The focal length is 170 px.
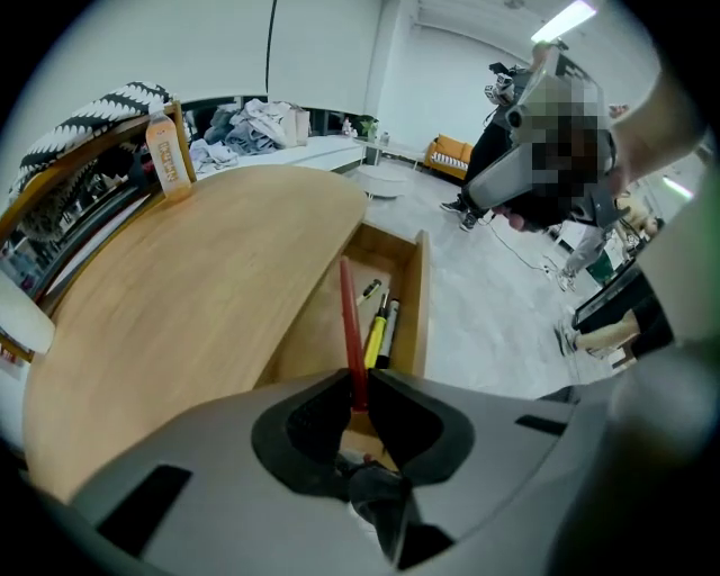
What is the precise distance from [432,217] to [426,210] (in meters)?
0.12

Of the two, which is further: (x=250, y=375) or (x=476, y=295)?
(x=476, y=295)

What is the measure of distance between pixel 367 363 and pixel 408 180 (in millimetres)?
2508

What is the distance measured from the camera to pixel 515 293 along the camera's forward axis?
37.18 inches

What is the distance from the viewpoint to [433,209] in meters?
1.52

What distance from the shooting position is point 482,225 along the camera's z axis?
1.54 meters

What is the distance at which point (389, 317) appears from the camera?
27.3 centimetres

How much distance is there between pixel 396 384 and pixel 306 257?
15.9cm

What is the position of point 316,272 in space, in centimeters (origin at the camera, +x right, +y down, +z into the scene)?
(-4.7, -1.8, 17.5)

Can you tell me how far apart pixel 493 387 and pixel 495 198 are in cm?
79.5

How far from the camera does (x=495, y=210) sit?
139mm

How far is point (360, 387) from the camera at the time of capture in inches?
3.99

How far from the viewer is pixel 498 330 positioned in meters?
0.74

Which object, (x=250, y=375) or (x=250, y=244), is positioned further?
(x=250, y=244)

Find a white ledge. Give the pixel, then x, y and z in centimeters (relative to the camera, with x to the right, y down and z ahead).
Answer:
[320,152], at (-35.3, -116.9, 119.4)

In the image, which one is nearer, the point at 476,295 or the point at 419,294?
the point at 419,294

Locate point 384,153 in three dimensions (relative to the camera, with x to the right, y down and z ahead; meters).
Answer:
(0.449, -2.735, 2.860)

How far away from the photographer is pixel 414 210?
1419mm
